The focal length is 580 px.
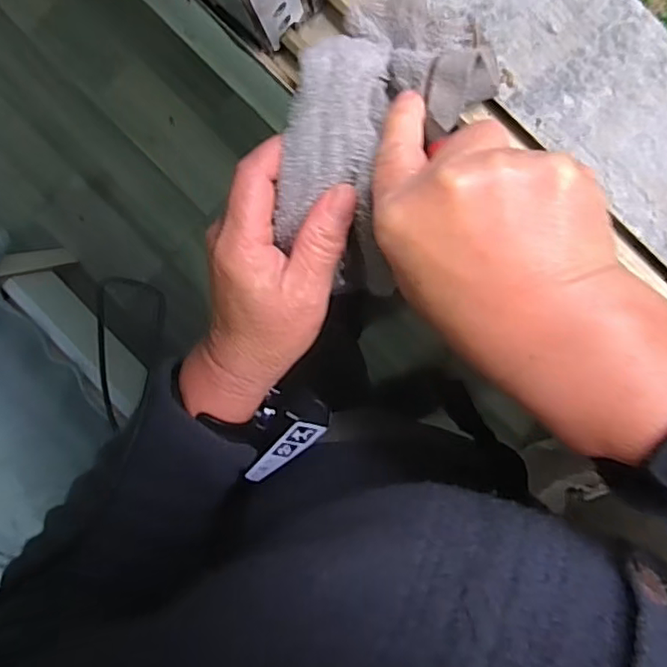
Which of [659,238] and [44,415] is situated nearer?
[659,238]

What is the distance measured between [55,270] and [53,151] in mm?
314

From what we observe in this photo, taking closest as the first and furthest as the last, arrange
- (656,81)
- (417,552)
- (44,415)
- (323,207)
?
(417,552), (323,207), (656,81), (44,415)

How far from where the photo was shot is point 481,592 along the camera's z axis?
22.6cm

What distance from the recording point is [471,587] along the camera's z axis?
0.23 meters

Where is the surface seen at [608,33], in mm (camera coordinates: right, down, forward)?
(148, -165, 316)

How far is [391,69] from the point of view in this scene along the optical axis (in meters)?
0.28

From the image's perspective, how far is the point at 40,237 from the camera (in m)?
1.28

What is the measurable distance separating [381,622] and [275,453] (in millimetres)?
156

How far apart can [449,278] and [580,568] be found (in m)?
0.12

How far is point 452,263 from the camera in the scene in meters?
0.22

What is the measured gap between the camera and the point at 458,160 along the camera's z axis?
8.91 inches

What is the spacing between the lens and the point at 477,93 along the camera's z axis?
0.939 feet

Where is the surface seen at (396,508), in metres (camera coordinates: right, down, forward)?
(0.024, 0.071, 0.258)

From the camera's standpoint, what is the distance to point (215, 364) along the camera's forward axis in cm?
30.5

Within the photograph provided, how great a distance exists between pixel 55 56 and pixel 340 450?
1.24 m

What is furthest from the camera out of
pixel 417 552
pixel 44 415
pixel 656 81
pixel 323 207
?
pixel 44 415

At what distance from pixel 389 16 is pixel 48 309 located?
3.204 ft

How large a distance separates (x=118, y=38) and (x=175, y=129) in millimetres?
242

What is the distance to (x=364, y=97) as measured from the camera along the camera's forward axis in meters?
0.26

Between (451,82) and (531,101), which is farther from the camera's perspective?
(531,101)

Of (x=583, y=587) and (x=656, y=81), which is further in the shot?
(x=656, y=81)

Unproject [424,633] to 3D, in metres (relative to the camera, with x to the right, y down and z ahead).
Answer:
(0.029, 0.098, 0.213)
